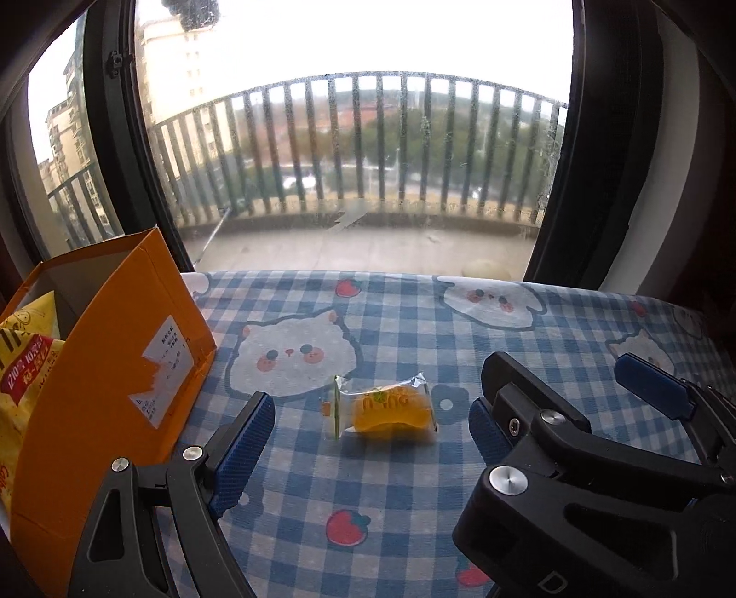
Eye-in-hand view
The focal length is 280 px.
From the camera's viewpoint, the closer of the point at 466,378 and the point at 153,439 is the point at 153,439.
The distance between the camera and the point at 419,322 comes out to two hundred twenty-two millimetres.
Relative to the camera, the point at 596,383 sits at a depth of one hundred seventy-two millimetres.
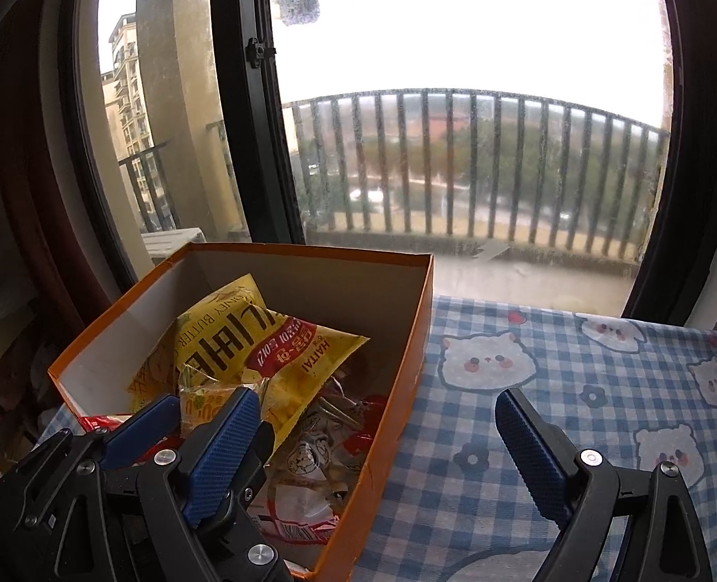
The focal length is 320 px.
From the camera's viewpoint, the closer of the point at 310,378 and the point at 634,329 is the point at 310,378.
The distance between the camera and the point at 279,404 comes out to one hundred seventy-two millimetres.
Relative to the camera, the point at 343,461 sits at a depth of one hundred ninety-seven millimetres.
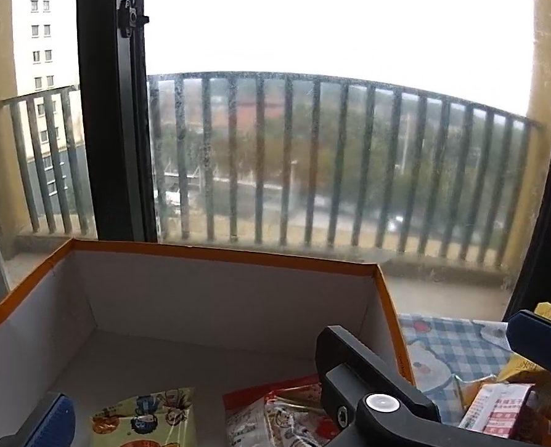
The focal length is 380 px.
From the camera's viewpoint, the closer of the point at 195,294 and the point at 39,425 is the point at 39,425.
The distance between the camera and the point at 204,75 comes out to five hundred fifty-one millimetres.
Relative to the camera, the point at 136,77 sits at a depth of five hundred thirty millimetres.
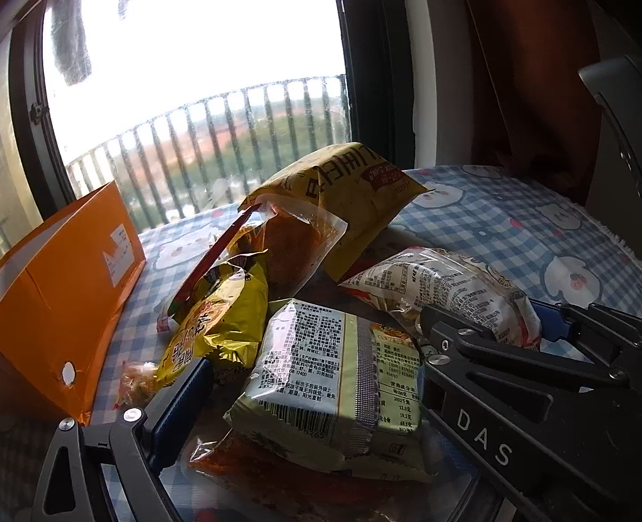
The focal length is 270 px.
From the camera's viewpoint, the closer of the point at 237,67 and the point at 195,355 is the point at 195,355.
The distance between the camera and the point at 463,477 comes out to eighty-five millimetres.
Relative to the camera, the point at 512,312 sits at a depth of one hundred one millimetres.
